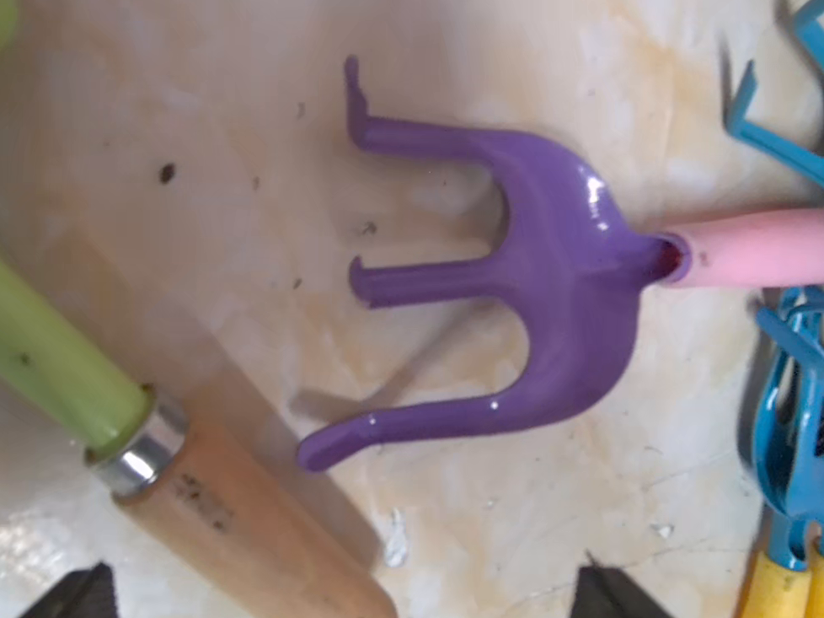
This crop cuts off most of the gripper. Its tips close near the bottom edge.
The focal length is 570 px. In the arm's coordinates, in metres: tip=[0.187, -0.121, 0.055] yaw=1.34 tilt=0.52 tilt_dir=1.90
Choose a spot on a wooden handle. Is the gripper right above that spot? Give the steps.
Wooden handle: pixel (266, 547)
Going straight down, the gripper lands at: (283, 509)
Offset right in the image ≈ -0.005 m
Offset up in the image ≈ -0.005 m
Image right, in the arm's axes = (cos(yaw), sin(yaw)) = (cos(1.34), sin(1.34)) = (0.229, 0.973)
Image up, in the arm's axes = (-sin(yaw), cos(yaw)) = (-0.973, 0.229)
Move = offset right × image right + offset up × image up = -0.005 × (0.229, 0.973) + (-0.005) × (-0.973, 0.229) = (0.004, -0.006) m
Goal = tip + move = (0.187, -0.121) + (0.004, -0.006) = (0.191, -0.127) m
Distance to move = √(0.004² + (-0.006)²) = 0.007 m
Lined up (within 0.02 m)? 0.007 < 0.02, so yes
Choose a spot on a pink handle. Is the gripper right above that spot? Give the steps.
Pink handle: pixel (779, 249)
Going straight down, the gripper lands at: (283, 509)
Offset right in the image ≈ 0.162 m
Offset up in the image ≈ 0.041 m
Image right, in the arm's axes = (cos(yaw), sin(yaw)) = (cos(1.34), sin(1.34)) = (0.229, 0.973)
Image up, in the arm's axes = (-sin(yaw), cos(yaw)) = (-0.973, 0.229)
Move = offset right × image right + offset up × image up = 0.162 × (0.229, 0.973) + 0.041 × (-0.973, 0.229) = (-0.003, 0.167) m
Goal = tip + move = (0.187, -0.121) + (-0.003, 0.167) = (0.184, 0.046) m
Distance to move = √((-0.003)² + 0.167²) = 0.167 m
Lined up (within 0.02 m)? 0.167 ≥ 0.02, so no
